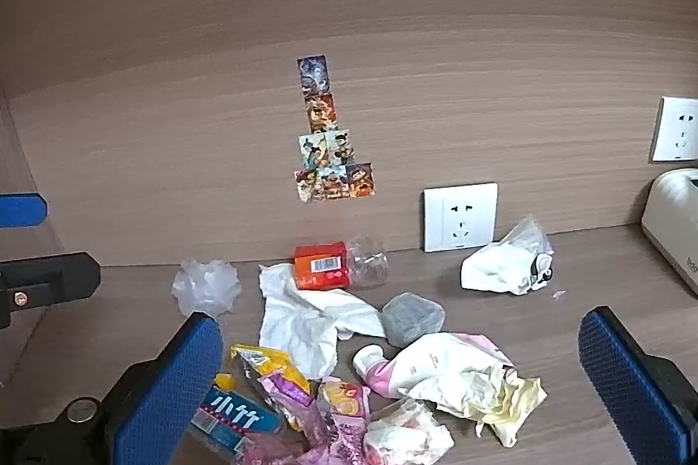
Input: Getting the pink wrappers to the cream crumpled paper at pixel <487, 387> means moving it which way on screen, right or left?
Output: right
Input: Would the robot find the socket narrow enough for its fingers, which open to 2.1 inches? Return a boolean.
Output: false
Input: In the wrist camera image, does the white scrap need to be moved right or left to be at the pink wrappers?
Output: left
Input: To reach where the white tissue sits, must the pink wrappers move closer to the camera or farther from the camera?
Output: farther
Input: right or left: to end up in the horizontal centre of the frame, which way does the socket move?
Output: left
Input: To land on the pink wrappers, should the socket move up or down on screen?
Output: down
